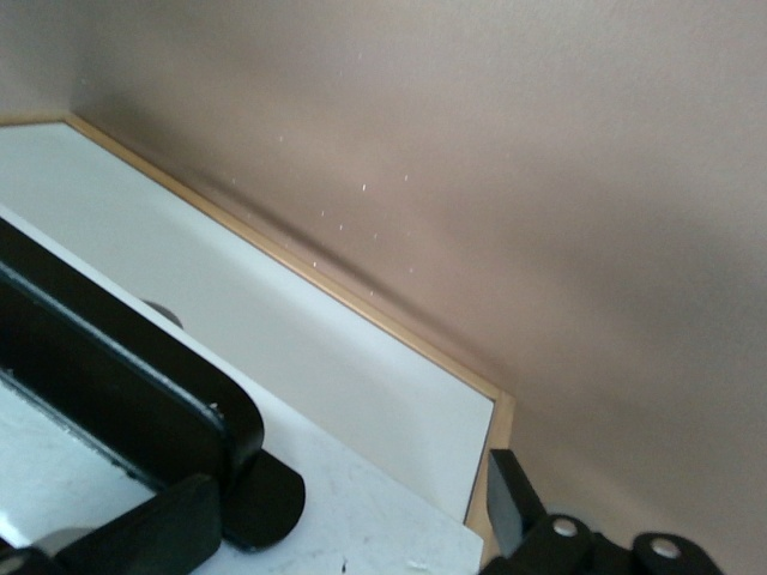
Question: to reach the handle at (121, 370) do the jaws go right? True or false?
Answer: false

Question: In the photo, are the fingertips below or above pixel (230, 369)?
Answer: below

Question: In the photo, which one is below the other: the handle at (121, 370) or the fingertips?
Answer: the fingertips

